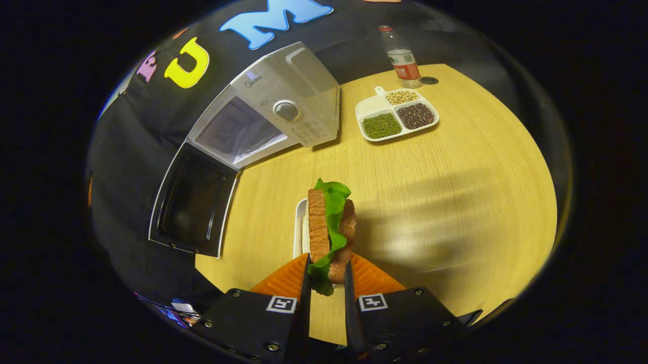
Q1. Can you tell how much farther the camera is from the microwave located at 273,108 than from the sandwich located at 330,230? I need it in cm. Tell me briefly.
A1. It's 11.6 centimetres farther away.

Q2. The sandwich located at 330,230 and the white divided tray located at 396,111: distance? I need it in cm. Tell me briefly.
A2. approx 30.7 centimetres

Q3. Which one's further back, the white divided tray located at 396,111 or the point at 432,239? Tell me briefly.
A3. It would be the white divided tray located at 396,111.

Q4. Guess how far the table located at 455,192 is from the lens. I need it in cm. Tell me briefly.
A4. Looks like 17.5 centimetres.

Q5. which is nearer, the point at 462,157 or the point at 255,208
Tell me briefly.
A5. The point at 462,157.

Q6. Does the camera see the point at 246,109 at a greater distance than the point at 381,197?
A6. yes

